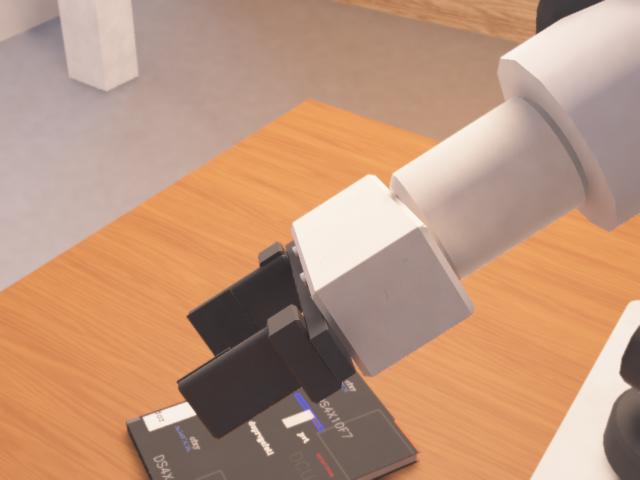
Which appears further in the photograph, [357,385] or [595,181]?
[357,385]

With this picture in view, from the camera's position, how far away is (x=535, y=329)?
0.831 meters

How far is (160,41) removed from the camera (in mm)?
3176

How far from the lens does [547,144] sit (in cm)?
26.5

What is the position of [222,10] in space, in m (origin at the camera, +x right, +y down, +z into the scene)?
(-0.389, -0.916, 3.448)

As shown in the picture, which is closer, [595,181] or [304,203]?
[595,181]

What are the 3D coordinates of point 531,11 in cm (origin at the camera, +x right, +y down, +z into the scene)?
(78.1, -84.3, 318.9)

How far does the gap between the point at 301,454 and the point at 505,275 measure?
1.078ft

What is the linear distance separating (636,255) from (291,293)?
70.9 centimetres

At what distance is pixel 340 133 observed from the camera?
1.140 metres

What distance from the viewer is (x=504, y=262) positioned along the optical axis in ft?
3.010

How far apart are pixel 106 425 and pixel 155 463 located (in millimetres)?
70

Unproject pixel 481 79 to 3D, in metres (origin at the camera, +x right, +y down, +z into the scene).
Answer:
(0.559, -0.556, 2.991)

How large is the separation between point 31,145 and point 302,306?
7.969 feet

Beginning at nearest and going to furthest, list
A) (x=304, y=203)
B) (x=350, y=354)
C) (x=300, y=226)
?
(x=350, y=354) < (x=300, y=226) < (x=304, y=203)

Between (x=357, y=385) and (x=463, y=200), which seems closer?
(x=463, y=200)

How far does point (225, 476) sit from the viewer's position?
661mm

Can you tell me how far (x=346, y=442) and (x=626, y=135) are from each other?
48.6 centimetres

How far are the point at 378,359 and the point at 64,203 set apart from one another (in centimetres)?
215.0

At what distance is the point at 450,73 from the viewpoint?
3.024m

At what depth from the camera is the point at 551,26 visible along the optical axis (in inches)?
11.08

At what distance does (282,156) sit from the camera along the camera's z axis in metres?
1.086

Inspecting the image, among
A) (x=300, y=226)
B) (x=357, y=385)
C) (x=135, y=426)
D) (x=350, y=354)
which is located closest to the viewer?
(x=350, y=354)
